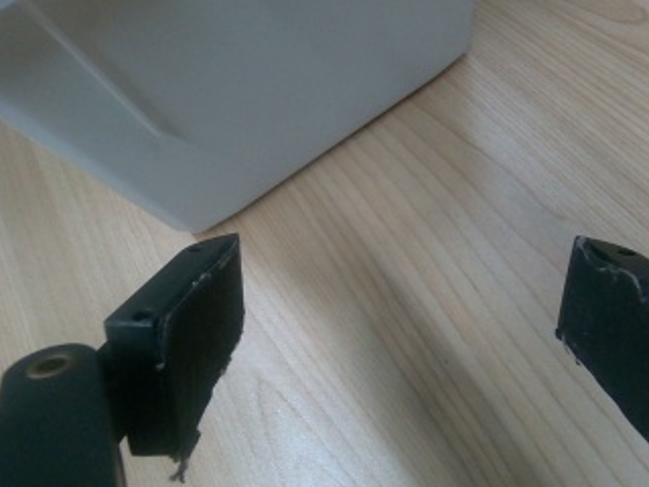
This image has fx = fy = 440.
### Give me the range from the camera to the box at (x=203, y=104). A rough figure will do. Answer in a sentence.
Its depth is about 14 centimetres.

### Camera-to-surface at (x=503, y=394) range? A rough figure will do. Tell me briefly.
Maybe 14 centimetres.

